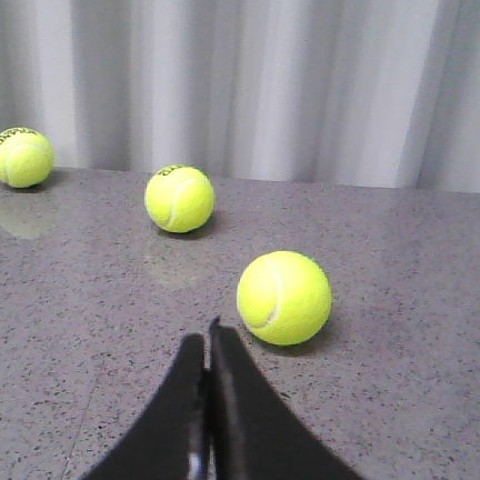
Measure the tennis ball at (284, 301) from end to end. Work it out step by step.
True size ≈ 6.4 cm
Opposite edges: (284, 251), (284, 345)
Apparent size = 345 - 251 = 94 px
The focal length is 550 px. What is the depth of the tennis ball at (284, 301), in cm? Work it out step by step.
Depth = focal length · true size / apparent size = 550 · 6.4 / 94 = 37.4 cm
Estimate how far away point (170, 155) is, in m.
0.678
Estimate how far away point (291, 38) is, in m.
0.604
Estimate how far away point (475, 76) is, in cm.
63.4
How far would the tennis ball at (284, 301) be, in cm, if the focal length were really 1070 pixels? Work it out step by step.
Depth = focal length · true size / apparent size = 1070 · 6.4 / 94 = 72.9 cm
